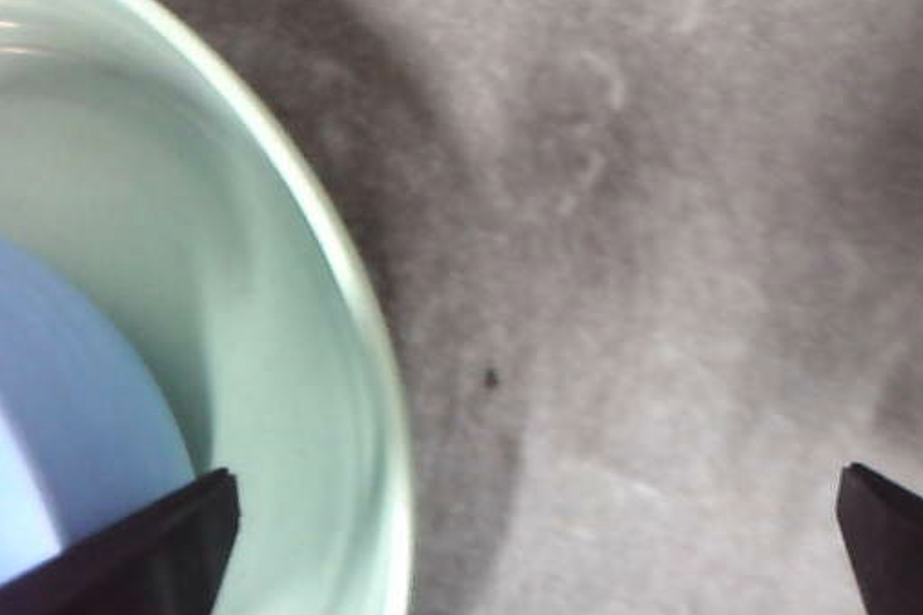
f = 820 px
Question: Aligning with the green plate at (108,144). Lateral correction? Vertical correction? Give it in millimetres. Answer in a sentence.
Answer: The gripper is lined up with the green plate once it moves 90 millimetres left and 40 millimetres up.

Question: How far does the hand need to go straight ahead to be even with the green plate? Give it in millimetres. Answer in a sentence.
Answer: The green plate lies ahead of the gripper tips, along the gripper axis, by 67 millimetres.

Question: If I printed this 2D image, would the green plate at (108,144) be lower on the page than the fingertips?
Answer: No.

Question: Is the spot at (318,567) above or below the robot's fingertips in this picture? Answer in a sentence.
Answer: In the picture, the spot at (318,567) is below the robot's fingertips.

